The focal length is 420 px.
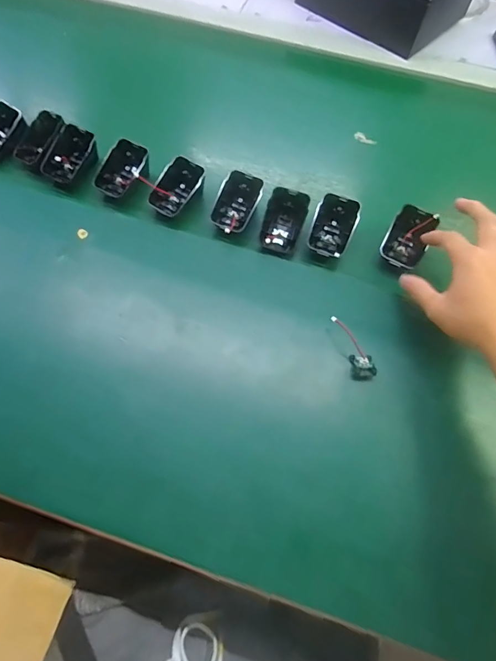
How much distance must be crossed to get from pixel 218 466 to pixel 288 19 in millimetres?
702

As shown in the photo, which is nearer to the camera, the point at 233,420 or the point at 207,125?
the point at 233,420

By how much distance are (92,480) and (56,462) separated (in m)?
0.04

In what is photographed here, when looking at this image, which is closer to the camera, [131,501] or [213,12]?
[131,501]

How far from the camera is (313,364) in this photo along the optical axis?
413mm

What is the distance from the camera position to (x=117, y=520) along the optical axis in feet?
1.24

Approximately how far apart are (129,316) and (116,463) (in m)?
0.14

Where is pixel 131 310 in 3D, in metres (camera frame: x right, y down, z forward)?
(-0.122, -0.022, 0.437)

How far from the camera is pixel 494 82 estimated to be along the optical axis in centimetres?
61.2

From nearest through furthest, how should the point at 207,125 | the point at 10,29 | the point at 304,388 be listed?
the point at 304,388, the point at 10,29, the point at 207,125

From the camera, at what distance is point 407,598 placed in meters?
0.35

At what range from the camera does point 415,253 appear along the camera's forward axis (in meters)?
0.46

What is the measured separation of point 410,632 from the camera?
343mm

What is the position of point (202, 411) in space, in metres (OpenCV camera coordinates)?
(-0.043, 0.075, 0.401)

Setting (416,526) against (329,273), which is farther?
(329,273)

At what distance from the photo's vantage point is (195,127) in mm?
1010

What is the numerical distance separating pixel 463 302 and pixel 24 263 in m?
0.44

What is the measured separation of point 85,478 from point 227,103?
85.7cm

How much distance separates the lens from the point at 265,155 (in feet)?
3.42

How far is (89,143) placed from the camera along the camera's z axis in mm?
481

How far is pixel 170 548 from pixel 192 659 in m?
0.16

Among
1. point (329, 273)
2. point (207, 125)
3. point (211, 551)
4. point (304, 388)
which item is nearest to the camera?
point (211, 551)

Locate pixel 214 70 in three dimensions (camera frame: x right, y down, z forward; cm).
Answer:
(-7.1, -55.7, 85.6)
